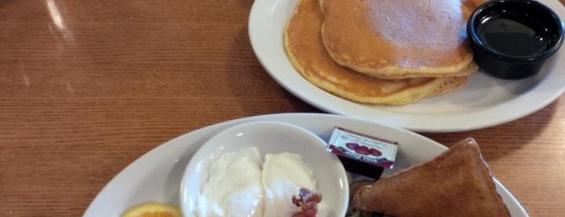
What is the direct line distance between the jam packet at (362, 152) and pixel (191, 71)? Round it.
0.15 m
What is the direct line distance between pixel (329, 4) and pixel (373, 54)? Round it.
0.06 m
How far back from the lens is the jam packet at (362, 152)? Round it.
0.53 m
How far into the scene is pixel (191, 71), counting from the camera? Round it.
0.62 m
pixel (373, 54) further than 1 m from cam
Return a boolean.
false
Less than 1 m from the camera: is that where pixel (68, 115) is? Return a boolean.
true
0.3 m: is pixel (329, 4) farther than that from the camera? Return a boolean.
true
